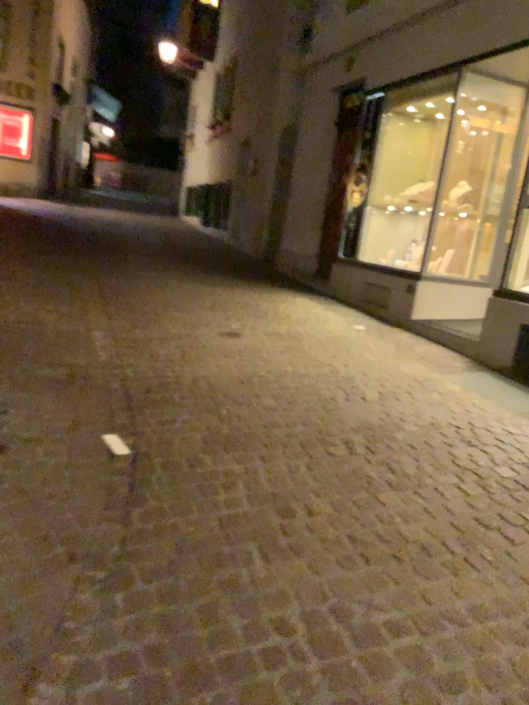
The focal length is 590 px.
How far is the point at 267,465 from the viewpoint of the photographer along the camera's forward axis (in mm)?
2598

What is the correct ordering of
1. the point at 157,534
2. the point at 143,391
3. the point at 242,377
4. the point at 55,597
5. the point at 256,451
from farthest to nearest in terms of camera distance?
the point at 242,377
the point at 143,391
the point at 256,451
the point at 157,534
the point at 55,597

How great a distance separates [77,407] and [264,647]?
5.51 ft

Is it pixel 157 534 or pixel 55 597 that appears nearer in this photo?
pixel 55 597

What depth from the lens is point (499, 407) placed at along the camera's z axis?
3.62 m

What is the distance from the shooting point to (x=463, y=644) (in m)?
1.66

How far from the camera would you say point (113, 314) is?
470cm

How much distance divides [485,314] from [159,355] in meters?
2.49

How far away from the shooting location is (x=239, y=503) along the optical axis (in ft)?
7.51

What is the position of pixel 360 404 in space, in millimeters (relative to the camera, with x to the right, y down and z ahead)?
(559, 345, 3393)

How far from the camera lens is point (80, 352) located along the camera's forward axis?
3.69m

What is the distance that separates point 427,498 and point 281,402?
1.10 m

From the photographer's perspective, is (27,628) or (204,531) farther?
(204,531)

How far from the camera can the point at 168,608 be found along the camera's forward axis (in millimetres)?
1729

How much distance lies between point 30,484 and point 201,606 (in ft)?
2.85

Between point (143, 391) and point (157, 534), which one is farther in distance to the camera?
point (143, 391)

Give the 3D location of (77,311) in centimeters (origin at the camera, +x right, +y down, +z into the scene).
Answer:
(-145, -26, 460)

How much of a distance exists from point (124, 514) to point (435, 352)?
329cm

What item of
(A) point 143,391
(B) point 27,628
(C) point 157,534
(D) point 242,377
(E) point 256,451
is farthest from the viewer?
(D) point 242,377

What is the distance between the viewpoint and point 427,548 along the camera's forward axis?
2.10 meters

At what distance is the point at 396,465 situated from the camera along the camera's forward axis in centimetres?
269

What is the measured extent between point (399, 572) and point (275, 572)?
412mm

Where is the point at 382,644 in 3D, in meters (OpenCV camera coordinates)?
(0.33, 0.83, 1.64)
